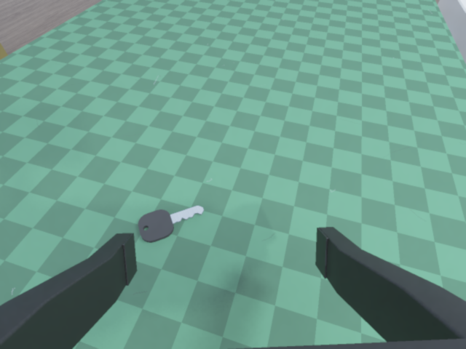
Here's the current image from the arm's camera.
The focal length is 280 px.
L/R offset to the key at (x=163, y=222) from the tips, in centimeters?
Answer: left: 5 cm
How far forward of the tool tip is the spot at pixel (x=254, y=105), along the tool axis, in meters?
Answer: 0.18 m
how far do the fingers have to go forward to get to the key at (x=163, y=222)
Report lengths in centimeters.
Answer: 6 cm
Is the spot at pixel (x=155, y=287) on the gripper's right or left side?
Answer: left
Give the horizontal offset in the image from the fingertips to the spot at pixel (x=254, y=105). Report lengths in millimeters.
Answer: right: 33 mm
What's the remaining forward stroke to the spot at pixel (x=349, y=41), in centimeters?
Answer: 30 cm
